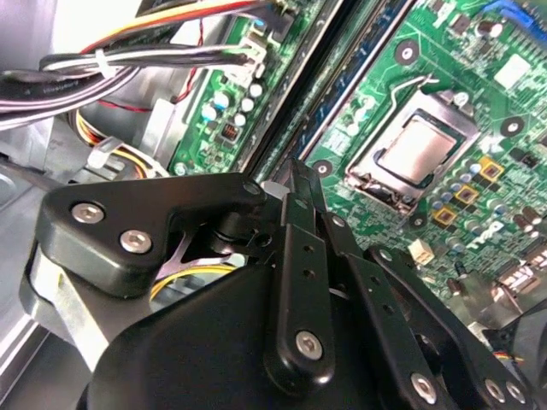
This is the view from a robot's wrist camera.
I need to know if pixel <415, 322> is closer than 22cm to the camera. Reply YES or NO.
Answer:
YES
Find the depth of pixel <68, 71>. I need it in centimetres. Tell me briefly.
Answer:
Its depth is about 12.2cm.
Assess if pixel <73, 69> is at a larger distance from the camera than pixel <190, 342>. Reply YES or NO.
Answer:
YES
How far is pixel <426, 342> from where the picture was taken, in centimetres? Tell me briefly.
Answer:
I'd say 10.1cm.
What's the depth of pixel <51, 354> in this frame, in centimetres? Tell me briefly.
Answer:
Somewhere near 18.9cm.
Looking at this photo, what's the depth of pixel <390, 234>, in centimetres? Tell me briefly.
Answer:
Looks like 22.7cm.
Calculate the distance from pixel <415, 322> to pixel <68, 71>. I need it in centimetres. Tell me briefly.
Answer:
I get 14.7cm.
